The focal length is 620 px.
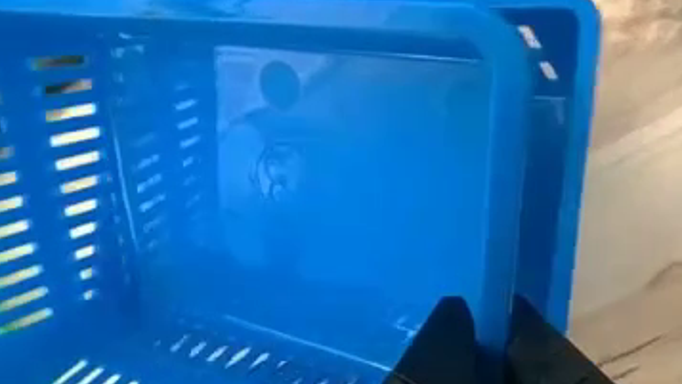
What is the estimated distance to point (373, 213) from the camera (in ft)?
0.57

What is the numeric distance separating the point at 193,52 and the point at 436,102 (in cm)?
7.7

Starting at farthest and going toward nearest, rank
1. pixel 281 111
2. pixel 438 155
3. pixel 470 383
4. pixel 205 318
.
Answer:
pixel 205 318, pixel 281 111, pixel 438 155, pixel 470 383

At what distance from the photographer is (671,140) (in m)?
0.19

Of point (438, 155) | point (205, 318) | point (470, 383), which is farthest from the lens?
point (205, 318)

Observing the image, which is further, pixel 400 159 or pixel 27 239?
pixel 27 239

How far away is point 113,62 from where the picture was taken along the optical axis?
20.3 cm

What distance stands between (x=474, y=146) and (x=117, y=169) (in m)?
0.12

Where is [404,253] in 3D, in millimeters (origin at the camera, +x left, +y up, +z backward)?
(-18, -17, -173)

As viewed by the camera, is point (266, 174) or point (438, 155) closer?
point (438, 155)

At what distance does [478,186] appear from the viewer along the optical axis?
0.512 feet

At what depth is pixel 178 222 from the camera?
0.676 ft

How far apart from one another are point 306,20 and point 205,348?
139 millimetres

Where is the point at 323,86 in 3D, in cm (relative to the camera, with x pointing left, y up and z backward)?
(0.4, 2.9, -17.4)

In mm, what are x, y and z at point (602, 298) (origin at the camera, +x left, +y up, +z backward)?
(-88, -36, -199)

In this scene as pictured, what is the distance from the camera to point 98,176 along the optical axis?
20.6 centimetres

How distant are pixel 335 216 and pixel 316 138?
2.3 centimetres

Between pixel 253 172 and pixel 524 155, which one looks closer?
pixel 524 155

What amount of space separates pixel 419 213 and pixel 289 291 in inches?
2.06

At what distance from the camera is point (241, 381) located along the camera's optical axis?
0.612ft

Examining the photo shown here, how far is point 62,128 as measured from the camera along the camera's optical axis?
7.68 inches

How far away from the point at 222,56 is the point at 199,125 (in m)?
0.02

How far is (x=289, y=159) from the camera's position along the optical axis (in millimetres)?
184
